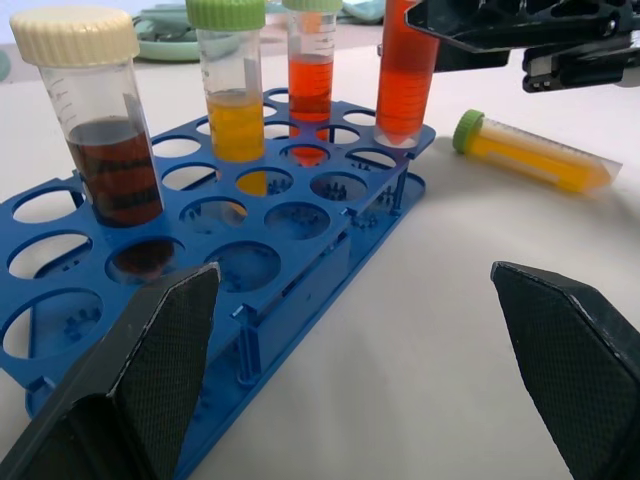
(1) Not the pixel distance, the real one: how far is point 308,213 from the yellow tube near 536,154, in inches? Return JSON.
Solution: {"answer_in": 8.2}
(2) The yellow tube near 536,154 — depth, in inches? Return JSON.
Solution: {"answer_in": 11.5}
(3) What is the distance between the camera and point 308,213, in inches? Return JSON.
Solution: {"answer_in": 7.2}
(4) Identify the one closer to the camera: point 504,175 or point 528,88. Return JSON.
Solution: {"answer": "point 528,88"}
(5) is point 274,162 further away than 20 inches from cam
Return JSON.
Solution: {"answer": false}
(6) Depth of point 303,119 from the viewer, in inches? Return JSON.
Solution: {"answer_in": 10.3}
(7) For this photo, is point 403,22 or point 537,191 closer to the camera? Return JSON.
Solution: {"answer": "point 403,22"}
